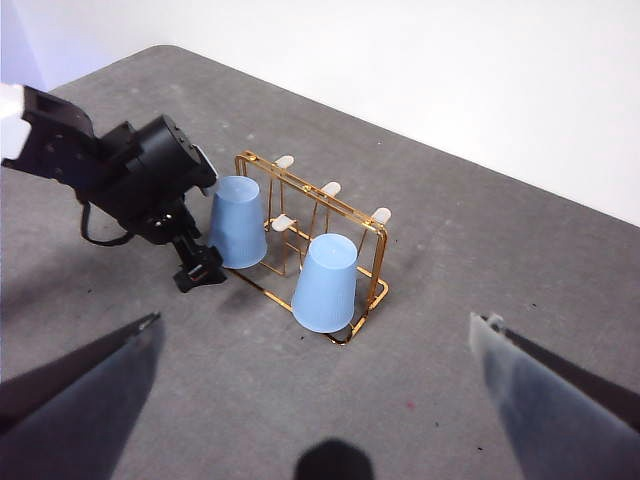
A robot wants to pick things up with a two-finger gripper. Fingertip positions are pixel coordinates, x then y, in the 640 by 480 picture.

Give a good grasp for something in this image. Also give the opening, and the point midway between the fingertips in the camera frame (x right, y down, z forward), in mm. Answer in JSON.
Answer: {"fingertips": [[293, 270], [362, 280]], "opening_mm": 82, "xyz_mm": [0, 43, 524]}

